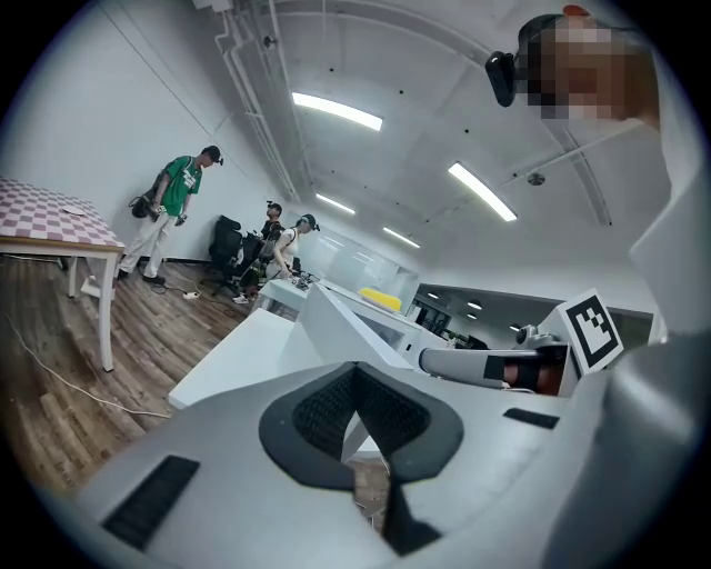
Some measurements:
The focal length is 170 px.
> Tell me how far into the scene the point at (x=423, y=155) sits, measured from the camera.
2.55 metres
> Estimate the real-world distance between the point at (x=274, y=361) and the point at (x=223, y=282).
2.79 metres
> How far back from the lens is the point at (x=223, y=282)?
2.42 metres
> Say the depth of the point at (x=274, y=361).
0.43 metres
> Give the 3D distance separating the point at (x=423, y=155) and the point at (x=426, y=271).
3.87 metres
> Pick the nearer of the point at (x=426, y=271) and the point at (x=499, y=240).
The point at (x=499, y=240)
